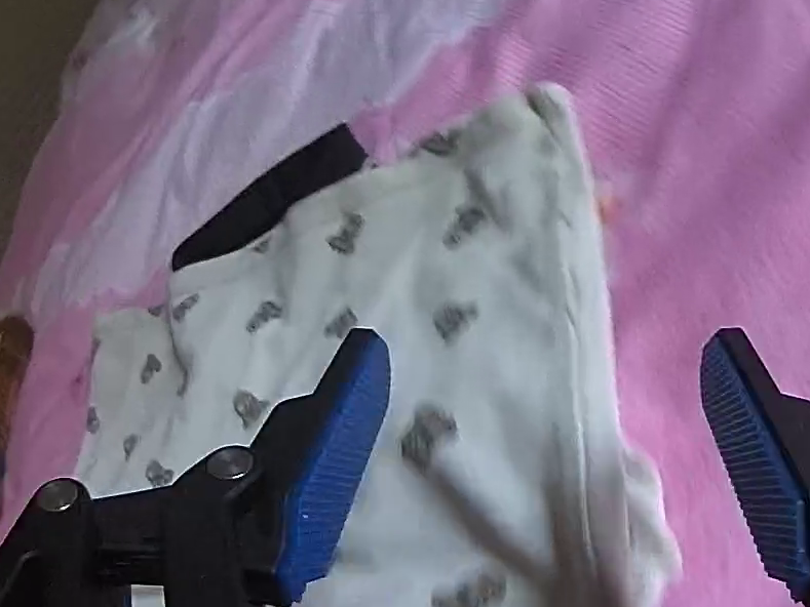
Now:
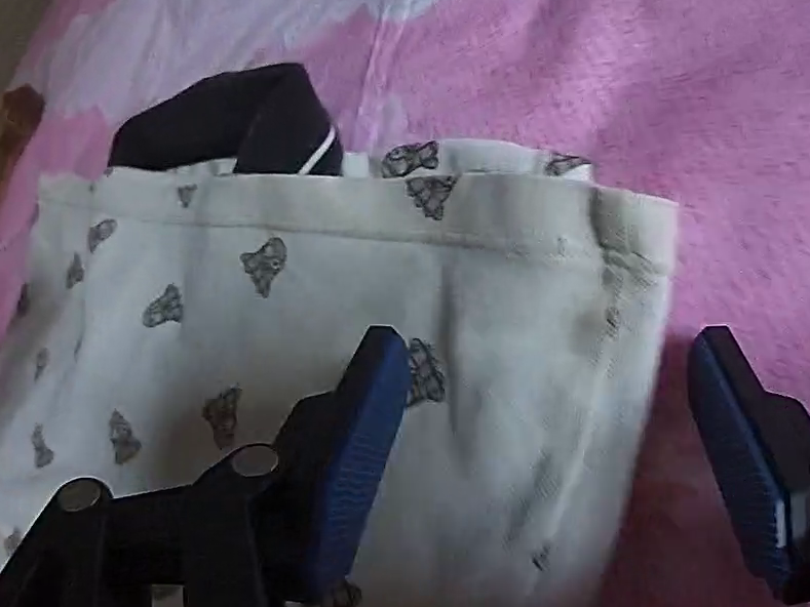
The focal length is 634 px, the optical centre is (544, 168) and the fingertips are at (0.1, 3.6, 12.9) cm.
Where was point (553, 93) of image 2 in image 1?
[492, 91]
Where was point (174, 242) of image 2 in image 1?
[263, 274]
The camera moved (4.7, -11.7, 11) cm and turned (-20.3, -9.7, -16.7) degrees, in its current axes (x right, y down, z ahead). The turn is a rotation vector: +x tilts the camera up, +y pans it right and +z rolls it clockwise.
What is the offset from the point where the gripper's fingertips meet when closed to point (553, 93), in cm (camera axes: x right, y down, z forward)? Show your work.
Same point in image 1: (492, 91)
Lens distortion: small
With the camera's turn undone = (492, 91) rotated by (20.3, 9.7, 16.7) degrees = (662, -153)
Shift in y = -153 - 93 = -246 px
Pixels from centre = -153 - 168 = -321 px
Depth = (focal length * move down - pixels from centre * move ahead) / shift = (634 * (-11.7) - (-321) * 11) / (-246) = (-7417.8 - (-3531)) / (-246) = -3886.8 / (-246) = 15.8 cm
Right of the camera = (x - centre x) * depth / focal length = (553 - 544) * 15.8 / 634 = 0.2 cm
Down from the camera = (y - centre y) * depth / focal length = (93 - 168) * 15.8 / 634 = -1.9 cm
Offset = (right, down, depth) - fingertips = (0.2, -1.9, 15.8) - (0.1, 3.6, 12.9) = (0.1, -5.5, 2.9) cm
Between the fingers? no
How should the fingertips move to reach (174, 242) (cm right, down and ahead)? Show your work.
Same point in image 1: (263, 274)
Lens distortion: large, but it mostly cancels out here
With the camera's turn undone = (263, 274) rotated by (20.3, 9.7, 16.7) degrees = (393, -18)
Shift in y = -18 - 242 = -260 px
Pixels from centre = -18 - 168 = -186 px
Depth = (focal length * move down - pixels from centre * move ahead) / shift = (634 * (-11.7) - (-186) * 11) / (-260) = (-7417.8 - (-2046)) / (-260) = -5371.8 / (-260) = 20.7 cm
Right of the camera ≈ -13.9 cm
Down from the camera ≈ 2.8 cm
Offset = (right, down, depth) - fingertips = (-13.9, 2.8, 20.7) - (0.1, 3.6, 12.9) = (-14.0, -0.8, 7.8) cm
Between the fingers? no
